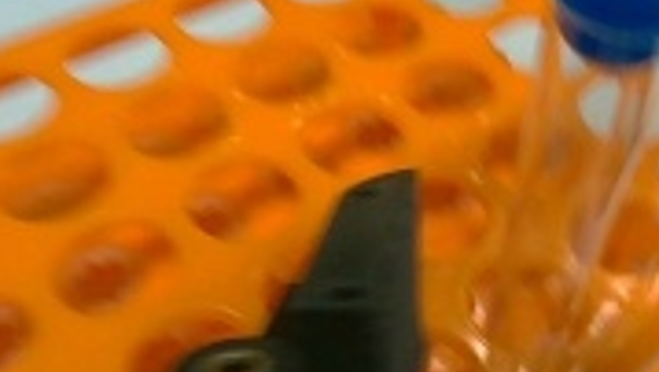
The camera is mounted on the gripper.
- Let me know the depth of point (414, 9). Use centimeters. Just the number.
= 17.0
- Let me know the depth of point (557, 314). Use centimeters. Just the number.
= 11.9
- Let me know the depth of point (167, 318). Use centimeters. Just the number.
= 12.4
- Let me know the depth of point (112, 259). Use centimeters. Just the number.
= 13.4
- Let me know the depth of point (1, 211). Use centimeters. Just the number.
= 14.1
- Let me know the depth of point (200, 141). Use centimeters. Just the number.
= 15.0
